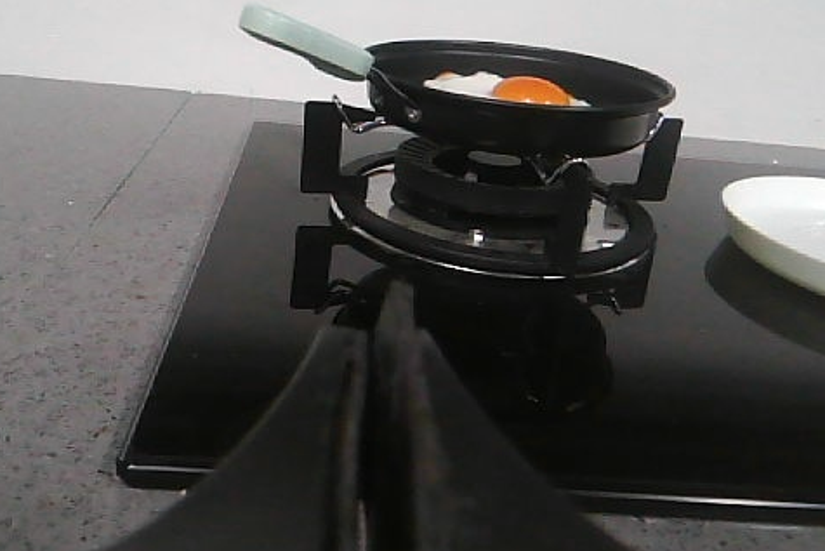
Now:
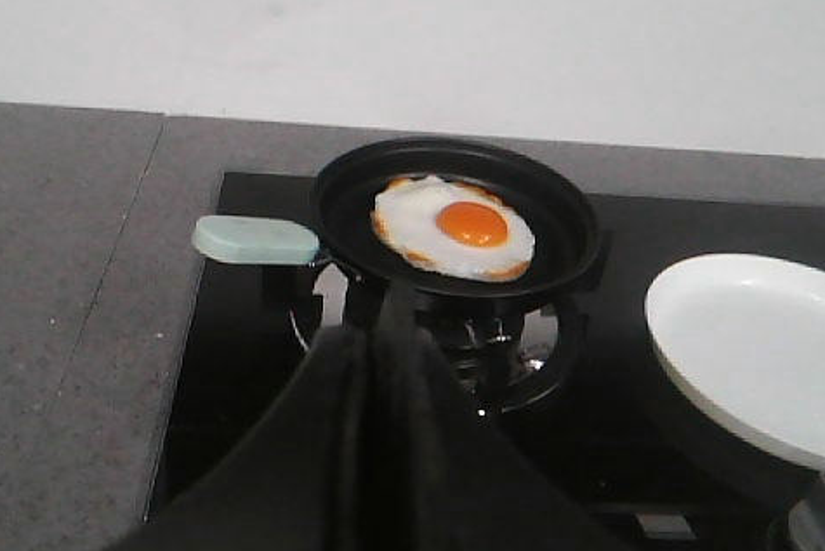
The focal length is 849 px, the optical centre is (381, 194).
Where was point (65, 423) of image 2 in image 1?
[80, 268]
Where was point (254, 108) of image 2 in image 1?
[283, 87]
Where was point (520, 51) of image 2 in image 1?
[556, 26]
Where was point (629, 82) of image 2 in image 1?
[669, 62]
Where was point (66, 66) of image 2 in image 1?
[94, 38]
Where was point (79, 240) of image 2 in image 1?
[100, 157]
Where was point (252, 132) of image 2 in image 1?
[281, 107]
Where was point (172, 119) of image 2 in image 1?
[199, 96]
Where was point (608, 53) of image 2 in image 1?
[647, 29]
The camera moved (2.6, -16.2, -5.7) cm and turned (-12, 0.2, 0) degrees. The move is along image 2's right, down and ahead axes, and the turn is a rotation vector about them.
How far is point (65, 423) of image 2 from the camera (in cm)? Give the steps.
Match in image 1: (80, 268)
Lens distortion: small
Corrected for the turn = (80, 268) rotated by (12, -0.2, 0) degrees = (76, 89)
Parallax in y = 89 - 423 = -334 px
Pixels from centre = 89 - 194 = -105 px
Depth = (focal length * move down - pixels from centre * move ahead) / parallax = (849 * (-16.2) - (-105) * (-5.7)) / (-334) = (-13753.8 - 598.5) / (-334) = -14352.3 / (-334) = 43.0 cm
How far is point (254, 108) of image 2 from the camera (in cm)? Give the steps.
Match in image 1: (283, 87)
Lens distortion: small
Corrected for the turn = (283, 87) rotated by (12, -0.2, 0) degrees = (275, -101)
Parallax in y = -101 - 108 = -209 px
Pixels from centre = -101 - 194 = -295 px
Depth = (focal length * move down - pixels from centre * move ahead) / parallax = (849 * (-16.2) - (-295) * (-5.7)) / (-209) = (-13753.8 - 1681.5) / (-209) = -15435.3 / (-209) = 73.9 cm
